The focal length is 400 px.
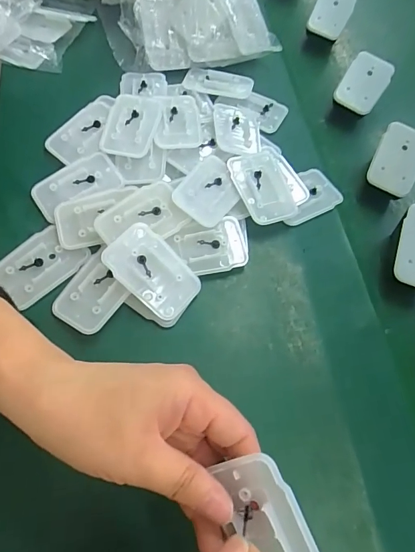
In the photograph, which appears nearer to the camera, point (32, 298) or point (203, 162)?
point (32, 298)

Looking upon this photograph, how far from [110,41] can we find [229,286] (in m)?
0.290

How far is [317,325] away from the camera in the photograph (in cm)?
30.1

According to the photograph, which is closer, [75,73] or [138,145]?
[138,145]

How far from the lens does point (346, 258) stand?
12.90 inches

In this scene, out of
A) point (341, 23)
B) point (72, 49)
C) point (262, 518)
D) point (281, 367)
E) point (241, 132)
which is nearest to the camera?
point (262, 518)

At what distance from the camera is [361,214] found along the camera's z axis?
374mm

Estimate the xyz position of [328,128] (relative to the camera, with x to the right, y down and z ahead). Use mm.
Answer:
(127, -155, 418)

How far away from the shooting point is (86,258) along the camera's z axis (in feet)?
0.998

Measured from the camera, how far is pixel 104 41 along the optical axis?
0.409m

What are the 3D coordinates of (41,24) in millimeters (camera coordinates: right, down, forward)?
(-166, -253, 401)

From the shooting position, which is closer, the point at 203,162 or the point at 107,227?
the point at 107,227

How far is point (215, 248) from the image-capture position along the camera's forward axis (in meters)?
0.312

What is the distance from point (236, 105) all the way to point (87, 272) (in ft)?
0.713

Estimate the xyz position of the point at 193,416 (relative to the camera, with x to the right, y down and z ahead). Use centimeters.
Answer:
(-0.6, 6.5, 18.6)

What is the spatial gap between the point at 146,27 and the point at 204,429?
1.212 ft

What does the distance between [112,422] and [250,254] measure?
7.44 inches

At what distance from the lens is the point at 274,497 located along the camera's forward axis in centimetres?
18.1

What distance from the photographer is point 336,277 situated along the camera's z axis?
31.9 cm

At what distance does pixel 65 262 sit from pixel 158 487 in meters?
0.181

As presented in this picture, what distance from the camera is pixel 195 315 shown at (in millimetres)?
296

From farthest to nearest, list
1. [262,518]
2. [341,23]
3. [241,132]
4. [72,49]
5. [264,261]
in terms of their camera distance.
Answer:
[341,23], [72,49], [241,132], [264,261], [262,518]

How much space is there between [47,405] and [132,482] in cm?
5.1
